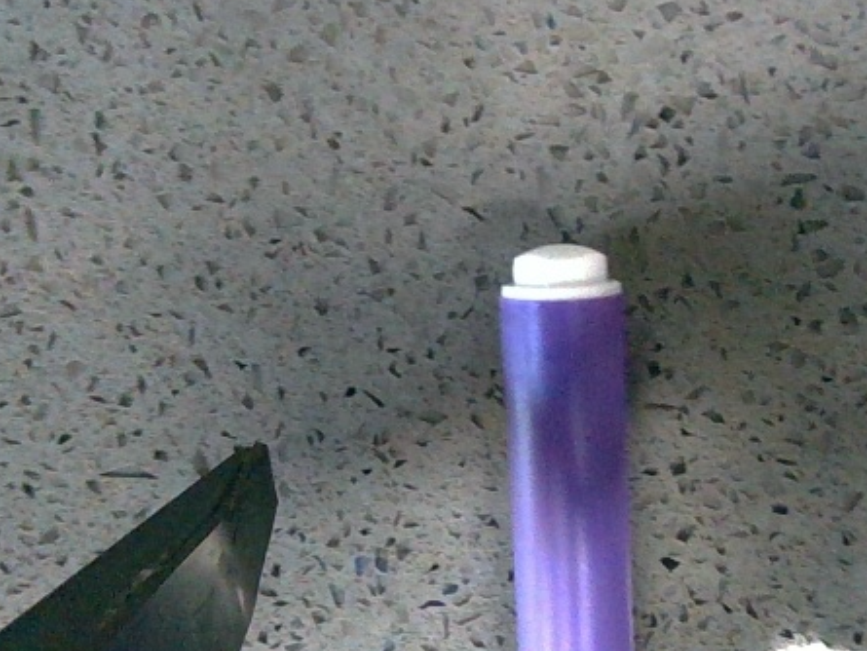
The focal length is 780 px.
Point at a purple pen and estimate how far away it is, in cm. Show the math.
Position in the image: (565, 338)
Endpoints: (514, 510), (629, 507)
Span in pixels = √((629 - 514)² + (510 - 507)²) = 115 px
Physical span ≈ 1.5 cm
Depth = focal length × physical span / span in pixels = 780 × 1.5 / 115 = 10.2 cm
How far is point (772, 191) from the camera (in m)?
0.109
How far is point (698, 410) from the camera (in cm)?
11.2
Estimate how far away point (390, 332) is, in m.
0.115
